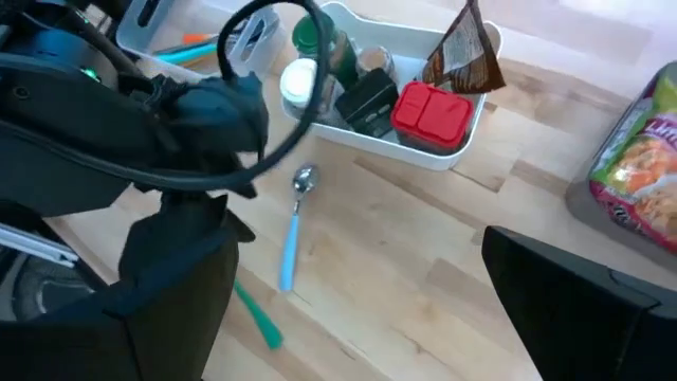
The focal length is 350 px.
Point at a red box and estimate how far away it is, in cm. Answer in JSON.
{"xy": [433, 114], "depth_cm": 30.3}
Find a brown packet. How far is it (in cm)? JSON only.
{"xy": [464, 58], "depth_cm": 31.9}
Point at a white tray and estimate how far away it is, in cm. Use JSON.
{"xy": [416, 155], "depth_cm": 31.8}
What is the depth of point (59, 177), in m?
0.144
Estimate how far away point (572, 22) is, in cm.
36.6
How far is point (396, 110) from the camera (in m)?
0.315
